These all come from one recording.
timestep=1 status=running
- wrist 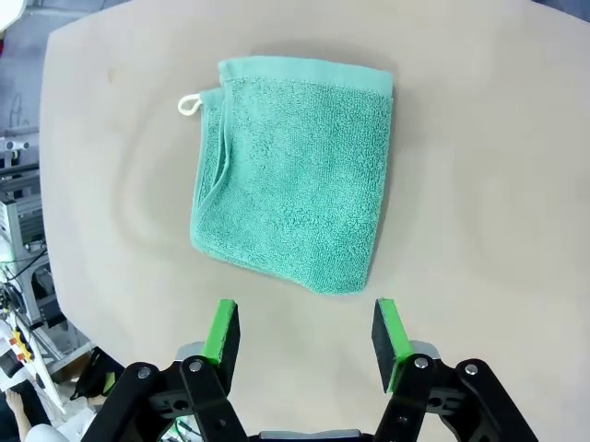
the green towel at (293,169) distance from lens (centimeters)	25
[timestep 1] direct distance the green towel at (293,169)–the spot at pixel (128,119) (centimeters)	25
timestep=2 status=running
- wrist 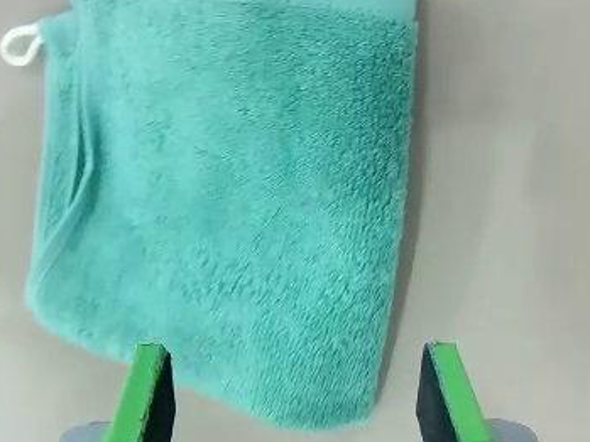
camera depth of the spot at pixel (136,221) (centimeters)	25
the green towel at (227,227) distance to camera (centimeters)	23
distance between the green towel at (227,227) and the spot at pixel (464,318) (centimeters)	10
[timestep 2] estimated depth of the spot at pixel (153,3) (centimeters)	21
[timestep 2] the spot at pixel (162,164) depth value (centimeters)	23
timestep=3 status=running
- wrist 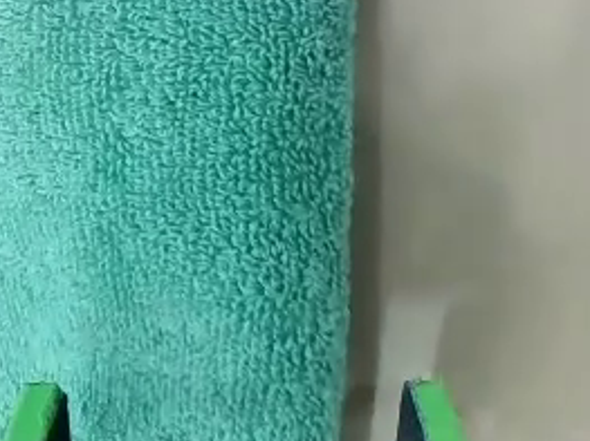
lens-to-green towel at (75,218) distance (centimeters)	14
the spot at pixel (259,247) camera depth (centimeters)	14
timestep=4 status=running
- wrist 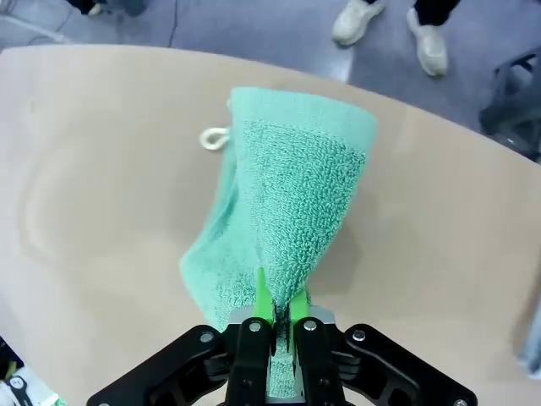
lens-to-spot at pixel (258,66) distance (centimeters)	27
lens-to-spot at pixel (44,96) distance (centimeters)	35
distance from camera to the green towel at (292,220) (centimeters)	13
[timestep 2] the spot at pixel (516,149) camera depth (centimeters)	21
